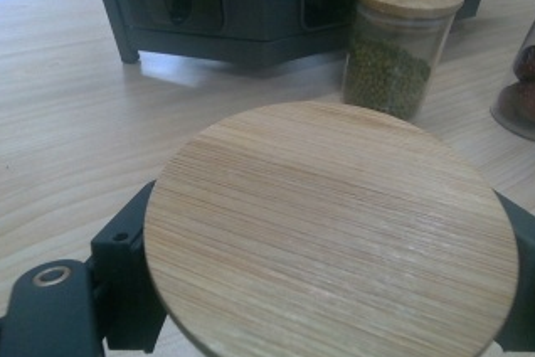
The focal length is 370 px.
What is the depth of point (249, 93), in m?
0.297
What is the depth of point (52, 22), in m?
0.388
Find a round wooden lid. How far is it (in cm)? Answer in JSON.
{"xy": [332, 245], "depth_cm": 6.2}
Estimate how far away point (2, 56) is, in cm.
33.2
